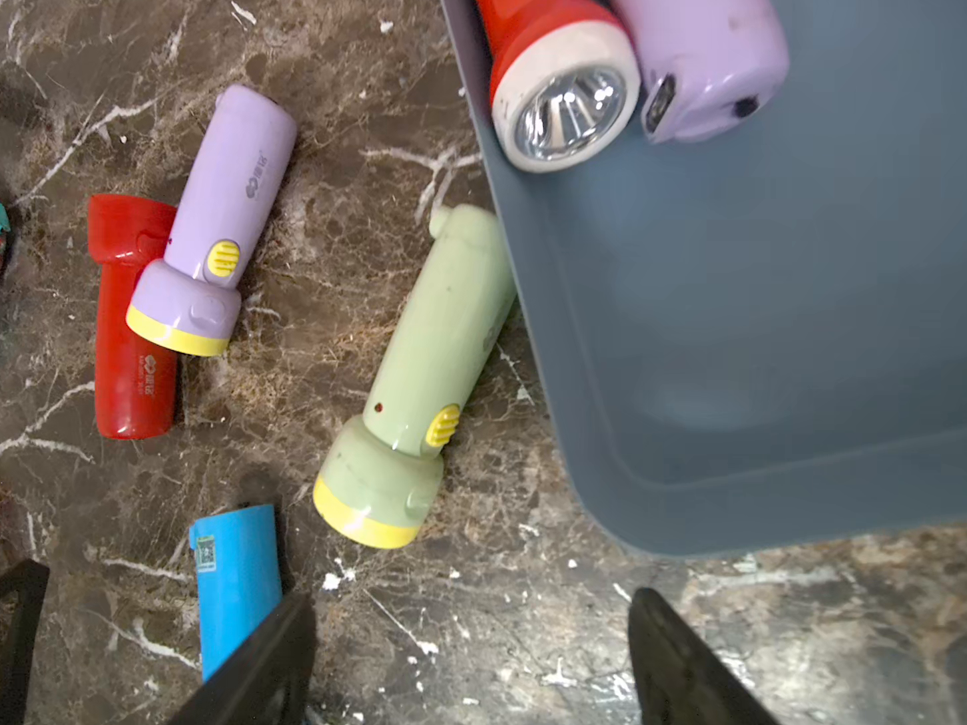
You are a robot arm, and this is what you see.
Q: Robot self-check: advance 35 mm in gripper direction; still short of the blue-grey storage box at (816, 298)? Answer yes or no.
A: yes
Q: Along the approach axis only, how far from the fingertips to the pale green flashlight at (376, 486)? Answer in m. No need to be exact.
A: 0.06 m
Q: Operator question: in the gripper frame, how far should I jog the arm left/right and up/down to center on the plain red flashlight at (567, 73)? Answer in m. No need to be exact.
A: right by 0.03 m / up by 0.10 m
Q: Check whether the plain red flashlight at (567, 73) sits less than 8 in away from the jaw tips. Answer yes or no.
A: yes
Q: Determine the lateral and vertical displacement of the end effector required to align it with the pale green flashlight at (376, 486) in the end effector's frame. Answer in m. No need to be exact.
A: left by 0.03 m / down by 0.02 m
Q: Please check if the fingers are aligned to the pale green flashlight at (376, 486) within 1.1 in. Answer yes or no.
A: no
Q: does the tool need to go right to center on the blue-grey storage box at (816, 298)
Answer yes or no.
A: yes
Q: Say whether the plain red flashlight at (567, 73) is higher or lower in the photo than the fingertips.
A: higher
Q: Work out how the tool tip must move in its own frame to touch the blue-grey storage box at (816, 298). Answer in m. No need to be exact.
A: right by 0.11 m / up by 0.04 m / forward by 0.08 m
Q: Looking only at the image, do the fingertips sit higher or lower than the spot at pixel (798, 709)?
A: higher
